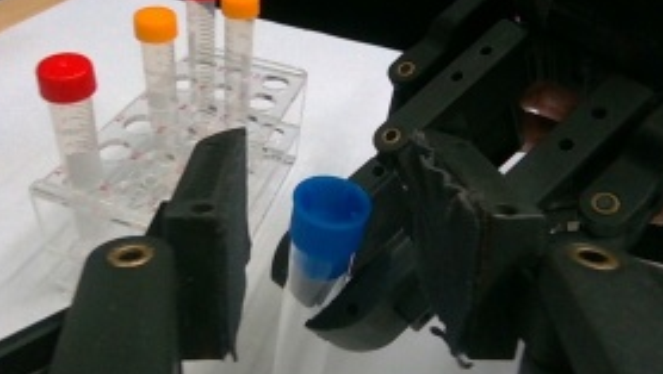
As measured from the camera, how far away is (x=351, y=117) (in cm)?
41.8

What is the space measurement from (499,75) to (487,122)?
0.056 ft

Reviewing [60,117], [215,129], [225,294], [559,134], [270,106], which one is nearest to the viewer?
[225,294]

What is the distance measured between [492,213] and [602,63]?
82mm

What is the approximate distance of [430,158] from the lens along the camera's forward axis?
9.3 centimetres

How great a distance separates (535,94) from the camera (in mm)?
161

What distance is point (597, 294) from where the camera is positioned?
6.7cm

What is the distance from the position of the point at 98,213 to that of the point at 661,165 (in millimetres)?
194

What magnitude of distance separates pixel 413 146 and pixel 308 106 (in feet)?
1.099

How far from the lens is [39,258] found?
27.1 cm

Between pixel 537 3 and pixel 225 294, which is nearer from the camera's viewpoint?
pixel 225 294

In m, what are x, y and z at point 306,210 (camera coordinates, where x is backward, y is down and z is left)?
(-0.111, 0.005, 0.006)

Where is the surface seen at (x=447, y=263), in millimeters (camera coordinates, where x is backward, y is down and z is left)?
(-87, 12, -19)

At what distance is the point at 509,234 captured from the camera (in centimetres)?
7.6

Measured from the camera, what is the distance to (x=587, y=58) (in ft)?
0.448

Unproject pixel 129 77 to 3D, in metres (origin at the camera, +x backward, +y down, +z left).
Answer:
(-0.421, -0.093, 0.171)

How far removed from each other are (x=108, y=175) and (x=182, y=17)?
34.2 centimetres

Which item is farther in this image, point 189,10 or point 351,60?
point 351,60

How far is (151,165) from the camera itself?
238 mm

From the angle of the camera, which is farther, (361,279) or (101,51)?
(101,51)

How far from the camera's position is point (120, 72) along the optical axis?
423 millimetres

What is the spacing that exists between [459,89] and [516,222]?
0.078 meters

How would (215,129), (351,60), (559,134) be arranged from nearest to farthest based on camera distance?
(559,134), (215,129), (351,60)
